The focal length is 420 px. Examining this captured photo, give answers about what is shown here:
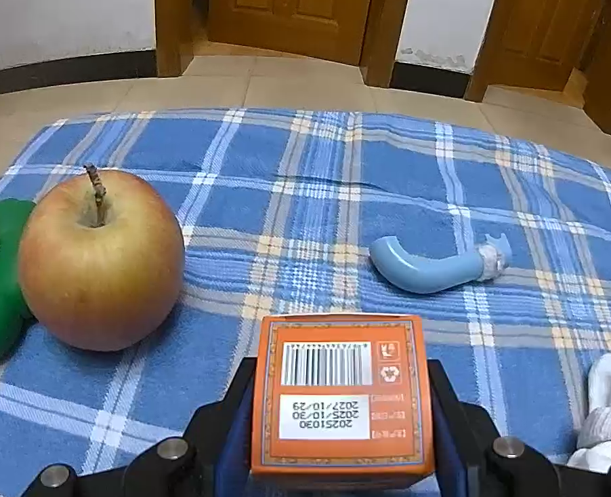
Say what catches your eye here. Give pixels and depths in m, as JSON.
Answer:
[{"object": "orange carton", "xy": [341, 403], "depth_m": 0.094}, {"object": "apple", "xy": [101, 264], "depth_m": 0.125}, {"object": "blue plaid tablecloth", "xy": [324, 180], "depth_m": 0.243}]

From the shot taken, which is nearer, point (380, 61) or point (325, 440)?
point (325, 440)

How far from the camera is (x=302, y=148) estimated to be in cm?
26.2

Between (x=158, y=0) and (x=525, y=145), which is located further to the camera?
(x=158, y=0)

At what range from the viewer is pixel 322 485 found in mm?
97

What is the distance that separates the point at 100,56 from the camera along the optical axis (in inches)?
58.66

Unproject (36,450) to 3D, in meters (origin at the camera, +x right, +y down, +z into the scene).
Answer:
(-0.106, 0.075, 0.122)

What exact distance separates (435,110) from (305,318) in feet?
5.375

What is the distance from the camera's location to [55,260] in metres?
0.121

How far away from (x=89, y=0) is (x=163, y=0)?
331 mm

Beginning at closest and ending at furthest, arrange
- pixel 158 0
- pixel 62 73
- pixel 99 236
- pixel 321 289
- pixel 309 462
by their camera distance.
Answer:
pixel 309 462
pixel 99 236
pixel 321 289
pixel 158 0
pixel 62 73

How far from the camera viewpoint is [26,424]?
0.421 feet

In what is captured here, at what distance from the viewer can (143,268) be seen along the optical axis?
0.438 feet

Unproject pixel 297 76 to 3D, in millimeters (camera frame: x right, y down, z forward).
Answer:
(-43, -719, 1650)

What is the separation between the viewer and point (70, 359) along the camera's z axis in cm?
15.2

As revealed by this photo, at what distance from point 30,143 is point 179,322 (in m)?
0.216

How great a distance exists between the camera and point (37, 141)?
0.265 meters

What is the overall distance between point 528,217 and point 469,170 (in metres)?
0.052
